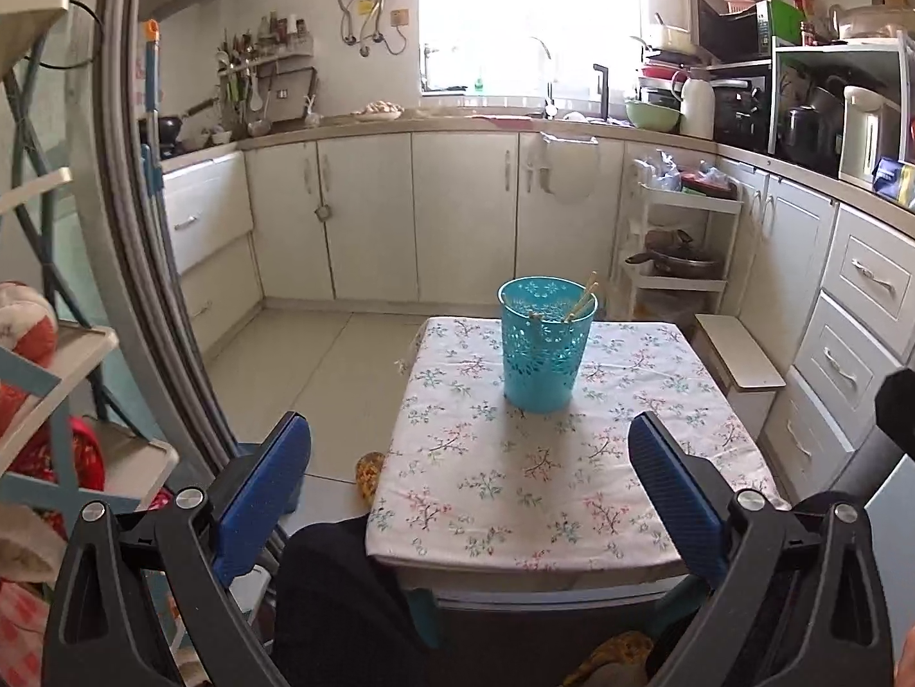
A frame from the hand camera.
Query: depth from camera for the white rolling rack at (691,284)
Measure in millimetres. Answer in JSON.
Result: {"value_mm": 1161}
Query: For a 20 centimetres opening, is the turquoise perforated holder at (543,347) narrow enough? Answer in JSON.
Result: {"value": true}
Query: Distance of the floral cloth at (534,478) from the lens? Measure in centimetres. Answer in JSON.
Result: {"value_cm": 44.0}
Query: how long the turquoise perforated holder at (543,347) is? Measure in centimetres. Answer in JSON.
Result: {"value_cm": 19.7}
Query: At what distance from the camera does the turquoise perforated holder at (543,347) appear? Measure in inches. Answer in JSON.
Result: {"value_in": 19.1}
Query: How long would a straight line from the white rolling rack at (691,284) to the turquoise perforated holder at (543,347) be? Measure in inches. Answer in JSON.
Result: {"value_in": 37.1}
